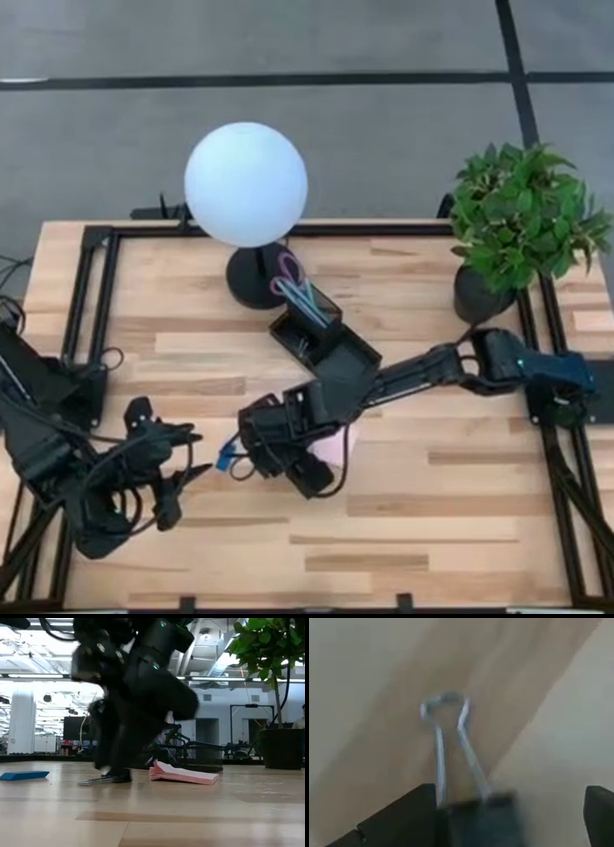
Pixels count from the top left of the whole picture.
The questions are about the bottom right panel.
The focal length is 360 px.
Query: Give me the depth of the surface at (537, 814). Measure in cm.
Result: Roughly 12 centimetres from the viewpoint.
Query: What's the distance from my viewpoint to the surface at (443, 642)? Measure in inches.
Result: Approximately 5 inches.
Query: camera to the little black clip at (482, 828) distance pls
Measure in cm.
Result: Looks like 11 centimetres.
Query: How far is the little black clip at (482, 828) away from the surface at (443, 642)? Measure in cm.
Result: About 6 centimetres, straight-line.
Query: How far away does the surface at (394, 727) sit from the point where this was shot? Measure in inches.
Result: That's 5 inches.
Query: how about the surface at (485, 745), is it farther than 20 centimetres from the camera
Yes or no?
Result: No
